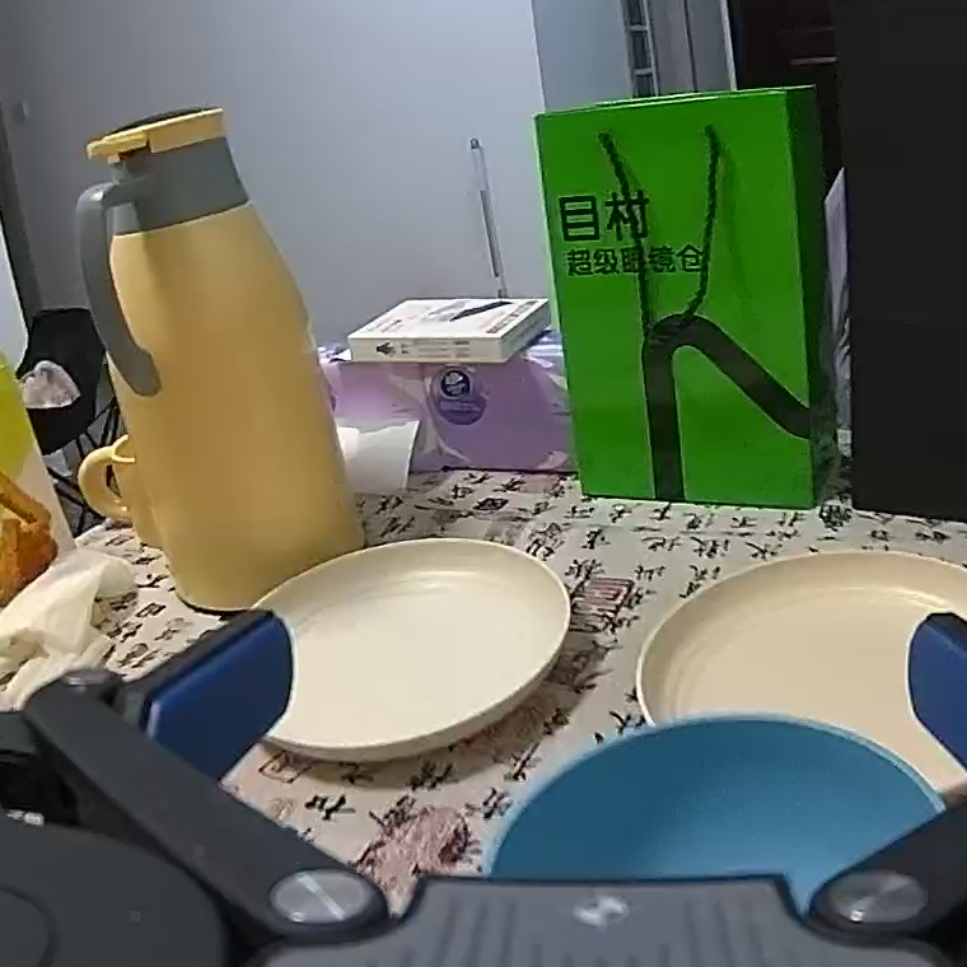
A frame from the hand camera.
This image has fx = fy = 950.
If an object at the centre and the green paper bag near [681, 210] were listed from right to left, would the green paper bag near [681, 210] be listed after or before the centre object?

before

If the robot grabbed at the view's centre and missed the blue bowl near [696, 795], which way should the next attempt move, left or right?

right

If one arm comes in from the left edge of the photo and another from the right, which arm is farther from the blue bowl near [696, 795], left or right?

left

